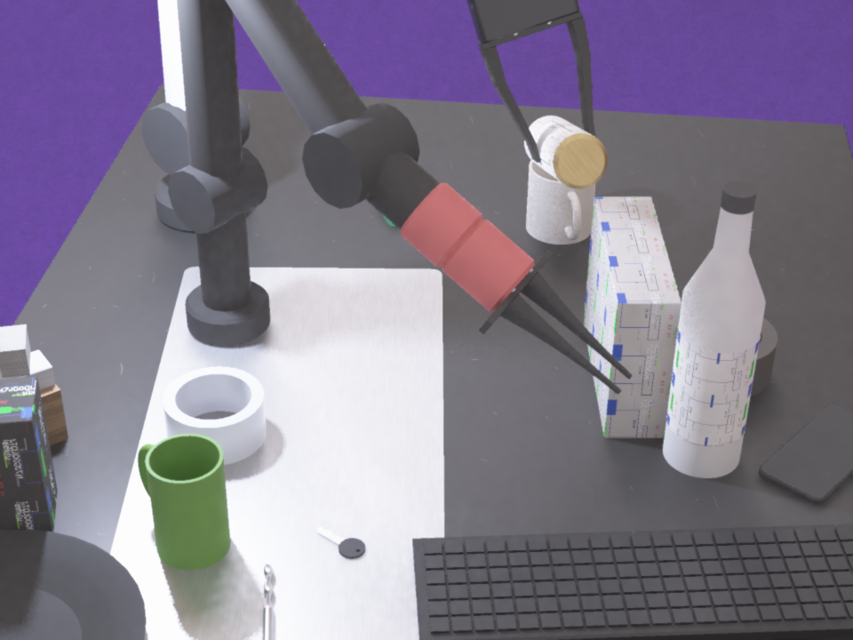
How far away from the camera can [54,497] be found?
1.390 metres

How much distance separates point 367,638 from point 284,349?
437mm

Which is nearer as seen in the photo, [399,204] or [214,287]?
[399,204]

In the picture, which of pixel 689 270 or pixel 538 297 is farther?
pixel 689 270

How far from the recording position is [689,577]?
4.263ft

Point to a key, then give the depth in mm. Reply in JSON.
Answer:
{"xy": [345, 545], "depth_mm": 1350}

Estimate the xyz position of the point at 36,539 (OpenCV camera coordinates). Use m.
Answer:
(-0.353, 0.198, 1.331)

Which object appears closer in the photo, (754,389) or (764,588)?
(764,588)

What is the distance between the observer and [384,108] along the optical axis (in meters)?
1.300

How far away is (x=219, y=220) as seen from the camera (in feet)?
4.990

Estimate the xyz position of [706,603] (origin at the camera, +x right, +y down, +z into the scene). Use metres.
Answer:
(0.243, 0.245, 1.274)

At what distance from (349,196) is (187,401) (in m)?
0.337

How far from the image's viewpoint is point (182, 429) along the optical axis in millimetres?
1429

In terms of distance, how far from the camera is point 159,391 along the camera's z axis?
1.545 meters

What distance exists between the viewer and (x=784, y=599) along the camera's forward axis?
1.278 meters

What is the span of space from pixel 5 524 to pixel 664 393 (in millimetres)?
640

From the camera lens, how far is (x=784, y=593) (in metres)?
1.284

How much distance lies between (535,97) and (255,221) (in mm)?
2099
